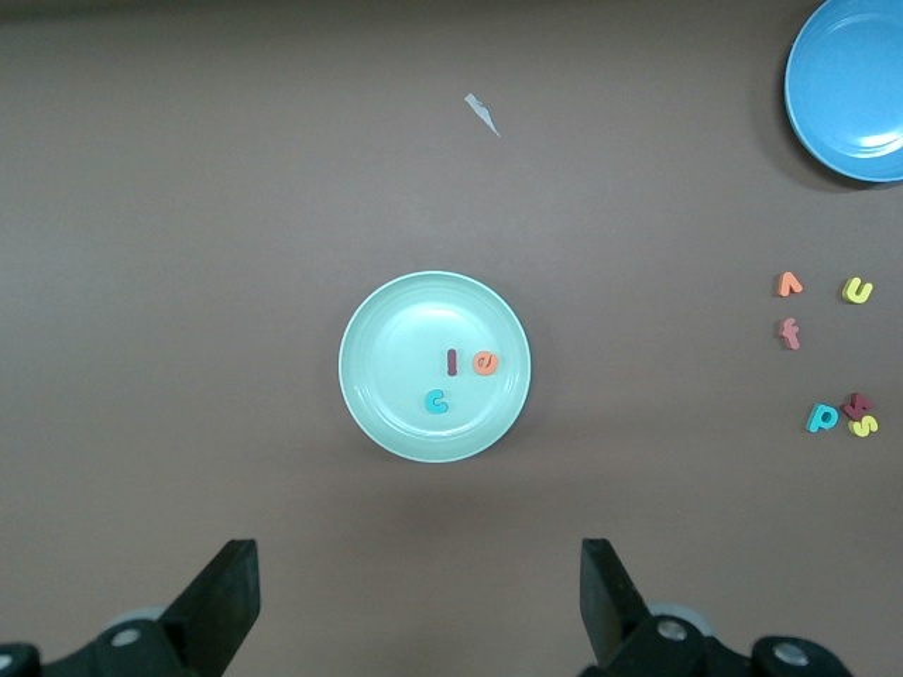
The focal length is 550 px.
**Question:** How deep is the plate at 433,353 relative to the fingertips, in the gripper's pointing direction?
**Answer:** 0.415 metres

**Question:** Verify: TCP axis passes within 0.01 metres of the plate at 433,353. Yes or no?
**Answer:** No

